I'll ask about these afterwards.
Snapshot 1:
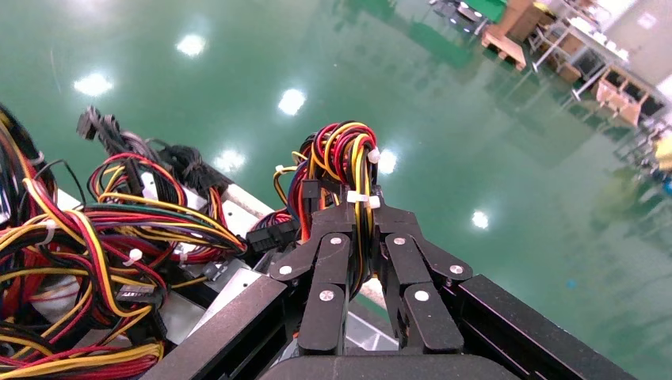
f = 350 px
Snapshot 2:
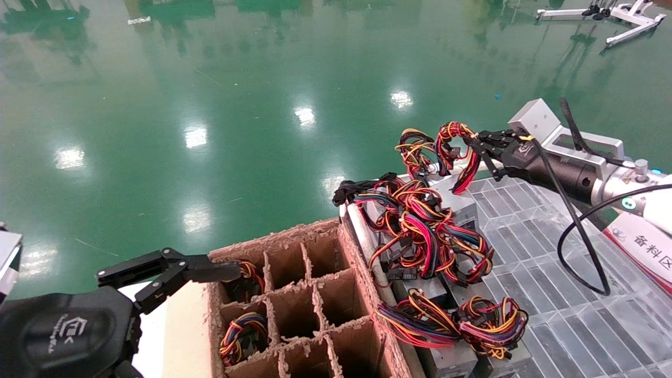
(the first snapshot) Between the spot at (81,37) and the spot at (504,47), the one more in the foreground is the spot at (81,37).
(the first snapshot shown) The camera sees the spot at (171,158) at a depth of 1.3 ft.
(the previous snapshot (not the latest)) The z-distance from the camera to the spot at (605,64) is 17.6 ft.
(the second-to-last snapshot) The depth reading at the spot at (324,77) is 8.4 ft.
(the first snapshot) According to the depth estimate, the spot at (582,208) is 9.9 ft from the camera.
